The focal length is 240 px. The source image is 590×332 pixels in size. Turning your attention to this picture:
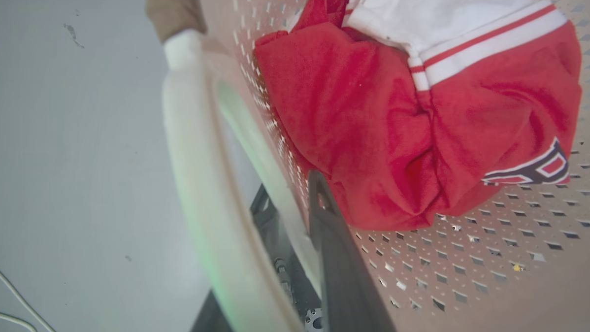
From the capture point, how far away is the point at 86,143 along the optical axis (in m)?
0.424

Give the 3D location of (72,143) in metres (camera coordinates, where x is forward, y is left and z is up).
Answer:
(0.421, 0.392, 0.039)

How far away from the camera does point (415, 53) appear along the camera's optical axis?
6.02 inches

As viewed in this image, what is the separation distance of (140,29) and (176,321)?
0.552m

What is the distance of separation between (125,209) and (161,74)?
26.2 cm

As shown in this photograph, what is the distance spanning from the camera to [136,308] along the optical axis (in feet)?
1.635

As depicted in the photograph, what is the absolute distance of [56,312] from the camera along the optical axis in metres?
0.479

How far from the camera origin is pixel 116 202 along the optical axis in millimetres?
457

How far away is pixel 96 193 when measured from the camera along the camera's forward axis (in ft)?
1.472

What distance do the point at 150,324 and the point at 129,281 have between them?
0.105 m

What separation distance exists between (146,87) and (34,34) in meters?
0.188

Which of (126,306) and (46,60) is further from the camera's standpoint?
(126,306)

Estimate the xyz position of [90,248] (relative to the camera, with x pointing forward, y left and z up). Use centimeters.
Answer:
(47.3, 40.2, -16.2)

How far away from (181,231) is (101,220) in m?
0.153

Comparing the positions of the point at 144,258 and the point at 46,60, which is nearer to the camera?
the point at 46,60

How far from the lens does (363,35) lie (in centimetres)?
16.6

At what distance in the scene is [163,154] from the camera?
17.36 inches

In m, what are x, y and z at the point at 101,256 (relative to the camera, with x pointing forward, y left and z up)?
(0.478, 0.385, -0.181)

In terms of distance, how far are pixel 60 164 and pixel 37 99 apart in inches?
4.55

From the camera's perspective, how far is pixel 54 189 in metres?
0.439

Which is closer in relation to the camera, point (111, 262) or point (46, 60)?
point (46, 60)
